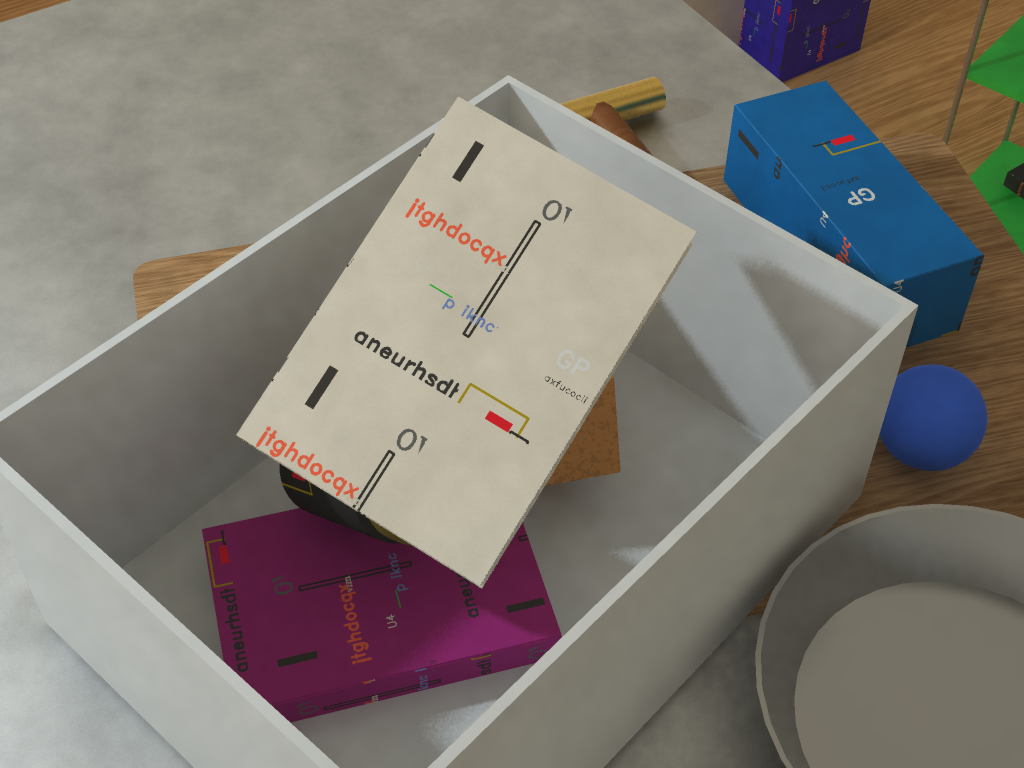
sensor-to-book near (364, 613) distance (centimetres): 82
lens-to-box near (851, 201) distance (centimetres): 98
d_depth(pixel (921, 135), the ball near (934, 418)) (centimetres): 27
pixel (211, 447) range from camera (centimetres): 87
pixel (762, 93) or pixel (636, 362) nearer camera: pixel (636, 362)
measured depth of pixel (781, 431) (centimetres): 72
camera depth of pixel (856, 627) (centimetres): 84
